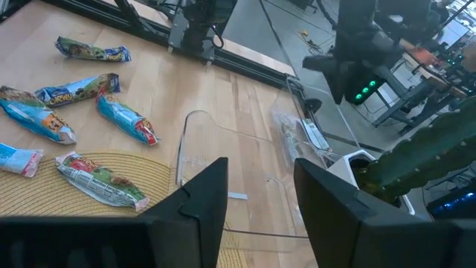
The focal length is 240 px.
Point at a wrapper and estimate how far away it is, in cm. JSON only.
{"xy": [27, 110], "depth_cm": 32.9}
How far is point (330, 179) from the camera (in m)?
0.084
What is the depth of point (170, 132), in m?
0.447
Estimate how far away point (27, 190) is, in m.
0.283
